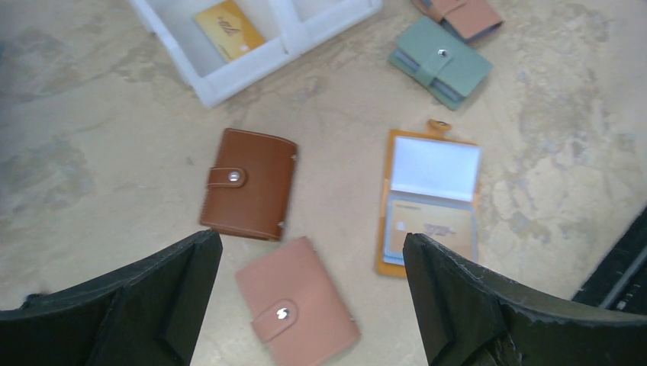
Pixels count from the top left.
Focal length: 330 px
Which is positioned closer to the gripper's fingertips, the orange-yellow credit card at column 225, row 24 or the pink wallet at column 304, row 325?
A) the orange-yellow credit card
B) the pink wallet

B

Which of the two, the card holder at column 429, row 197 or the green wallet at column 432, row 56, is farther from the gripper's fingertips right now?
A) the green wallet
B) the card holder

A

